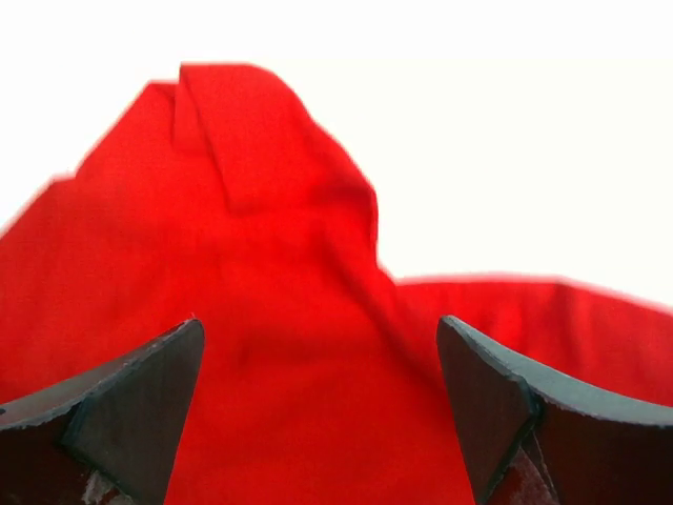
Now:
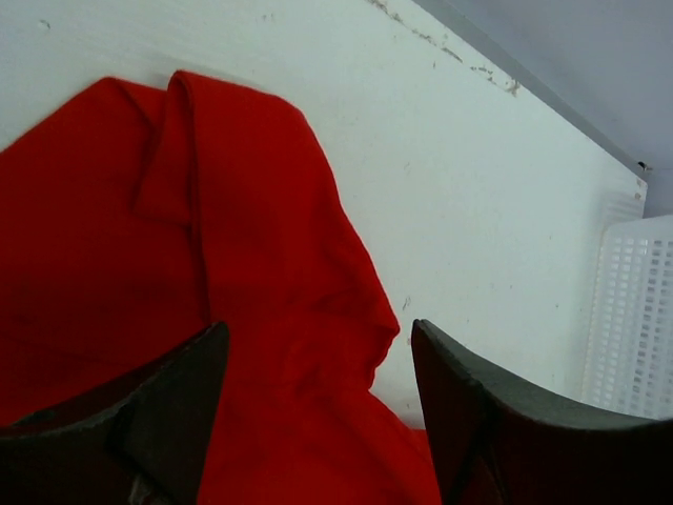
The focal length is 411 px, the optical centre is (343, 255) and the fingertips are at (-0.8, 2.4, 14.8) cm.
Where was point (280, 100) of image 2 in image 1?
[252, 65]
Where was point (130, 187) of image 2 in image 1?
[171, 136]
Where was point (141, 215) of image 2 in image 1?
[179, 149]
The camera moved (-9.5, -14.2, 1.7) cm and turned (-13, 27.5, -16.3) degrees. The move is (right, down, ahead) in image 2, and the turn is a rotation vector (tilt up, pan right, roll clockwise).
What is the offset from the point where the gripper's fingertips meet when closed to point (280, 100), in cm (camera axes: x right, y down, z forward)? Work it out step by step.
Same point in image 1: (252, 65)
Lens distortion: small
Without the rotation = (252, 65) rotated by (13, -27.5, 16.3) degrees = (68, -199)
Shift in y = -199 - 100 = -299 px
Pixels from centre = -199 - 255 = -454 px
Depth = (focal length · move down - pixels from centre · move ahead) / shift = (411 · (-14.2) - (-454) · 1.7) / (-299) = (-5836.2 - (-771.8)) / (-299) = -5064.4 / (-299) = 16.9 cm
Right of the camera = (x - centre x) · depth / focal length = (280 - 343) · 16.9 / 411 = -2.6 cm
Down from the camera = (y - centre y) · depth / focal length = (100 - 255) · 16.9 / 411 = -6.4 cm
Offset = (right, down, depth) - fingertips = (-2.6, -6.4, 16.9) - (-0.8, 2.4, 14.8) = (-1.8, -8.8, 2.1) cm
Is that point where the fingertips would close? no
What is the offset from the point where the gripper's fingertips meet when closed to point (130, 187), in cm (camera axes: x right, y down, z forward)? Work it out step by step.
Same point in image 1: (171, 136)
Lens distortion: small
Without the rotation = (171, 136) rotated by (13, -27.5, 16.3) degrees = (-111, -171)
Shift in y = -171 - 187 = -358 px
Pixels from centre = -171 - 255 = -426 px
Depth = (focal length · move down - pixels from centre · move ahead) / shift = (411 · (-14.2) - (-426) · 1.7) / (-358) = (-5836.2 - (-724.2)) / (-358) = -5112 / (-358) = 14.3 cm
Right of the camera = (x - centre x) · depth / focal length = (130 - 343) · 14.3 / 411 = -7.4 cm
Down from the camera = (y - centre y) · depth / focal length = (187 - 255) · 14.3 / 411 = -2.4 cm
Offset = (right, down, depth) - fingertips = (-7.4, -2.4, 14.3) - (-0.8, 2.4, 14.8) = (-6.6, -4.8, -0.5) cm
Is that point where the fingertips would close? no
